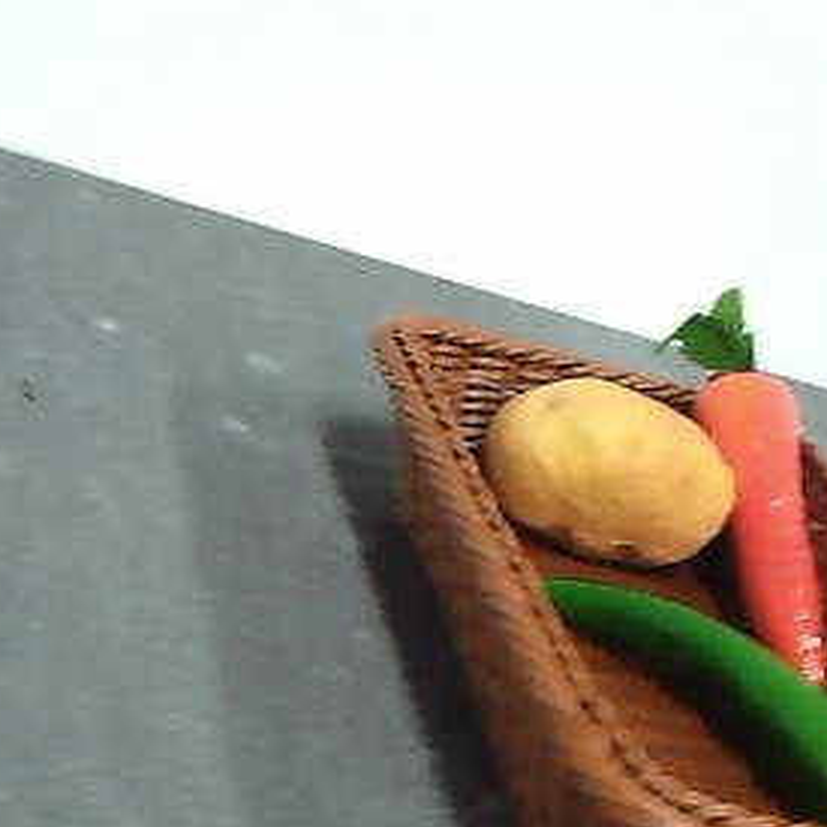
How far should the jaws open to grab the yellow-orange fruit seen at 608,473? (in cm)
6.1
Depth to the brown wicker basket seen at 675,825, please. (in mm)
286
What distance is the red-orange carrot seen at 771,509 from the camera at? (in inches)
19.6
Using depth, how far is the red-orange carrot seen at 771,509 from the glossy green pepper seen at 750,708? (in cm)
11.4
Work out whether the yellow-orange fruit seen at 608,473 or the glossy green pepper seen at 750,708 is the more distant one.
yellow-orange fruit
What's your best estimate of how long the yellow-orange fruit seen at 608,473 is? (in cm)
9.1
